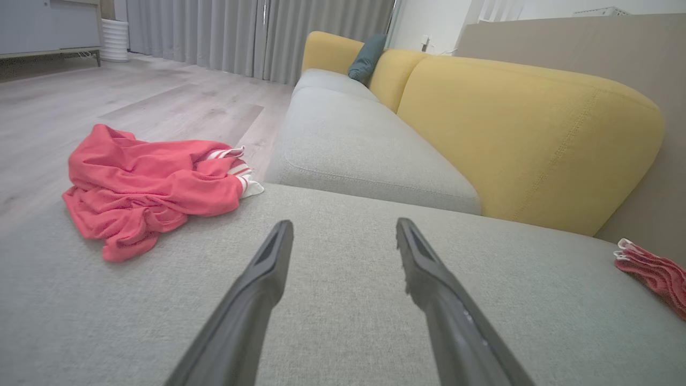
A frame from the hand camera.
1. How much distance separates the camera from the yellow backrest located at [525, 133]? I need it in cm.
About 65.0 centimeters
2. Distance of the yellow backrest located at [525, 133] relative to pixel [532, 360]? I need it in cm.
About 60.2 centimeters
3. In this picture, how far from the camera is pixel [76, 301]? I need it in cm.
About 19.3 centimeters
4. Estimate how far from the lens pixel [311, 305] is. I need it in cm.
About 23.2 centimeters
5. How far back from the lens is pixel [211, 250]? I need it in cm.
About 26.4 centimeters
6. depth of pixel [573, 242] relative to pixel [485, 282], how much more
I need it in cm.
About 18.5 centimeters
